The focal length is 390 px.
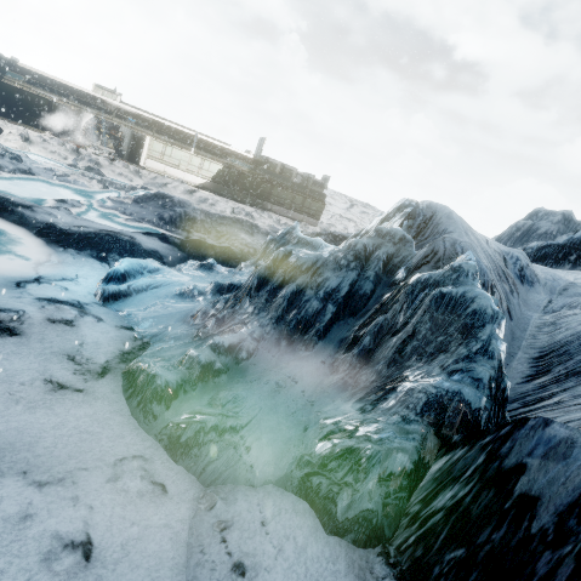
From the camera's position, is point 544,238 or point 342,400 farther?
point 544,238

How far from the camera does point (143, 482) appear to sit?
518 centimetres

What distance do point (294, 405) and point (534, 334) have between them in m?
5.40

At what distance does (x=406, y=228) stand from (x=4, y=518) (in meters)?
8.55

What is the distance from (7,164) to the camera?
1958 cm

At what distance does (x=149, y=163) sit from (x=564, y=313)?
1361 inches

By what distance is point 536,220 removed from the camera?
4119 centimetres

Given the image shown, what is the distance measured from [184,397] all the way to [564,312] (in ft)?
26.5

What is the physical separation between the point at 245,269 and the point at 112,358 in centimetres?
563

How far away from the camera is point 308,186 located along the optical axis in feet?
132

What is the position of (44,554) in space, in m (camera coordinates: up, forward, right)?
(-2.73, 3.79, -2.54)

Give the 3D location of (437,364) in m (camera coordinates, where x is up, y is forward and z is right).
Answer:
(-1.04, 5.56, 2.03)

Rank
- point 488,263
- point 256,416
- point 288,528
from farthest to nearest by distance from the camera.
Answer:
point 488,263, point 256,416, point 288,528

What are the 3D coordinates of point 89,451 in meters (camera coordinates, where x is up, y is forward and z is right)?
(-2.31, 5.32, -2.88)

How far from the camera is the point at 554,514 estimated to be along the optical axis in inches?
147

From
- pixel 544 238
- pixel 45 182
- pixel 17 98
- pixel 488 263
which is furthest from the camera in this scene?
pixel 544 238

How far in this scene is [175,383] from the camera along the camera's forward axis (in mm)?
6322

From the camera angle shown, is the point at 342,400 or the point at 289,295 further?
the point at 289,295

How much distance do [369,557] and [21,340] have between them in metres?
6.67

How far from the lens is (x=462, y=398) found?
496cm

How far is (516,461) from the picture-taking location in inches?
159

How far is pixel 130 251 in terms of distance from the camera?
13.3 meters

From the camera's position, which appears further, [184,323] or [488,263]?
[184,323]
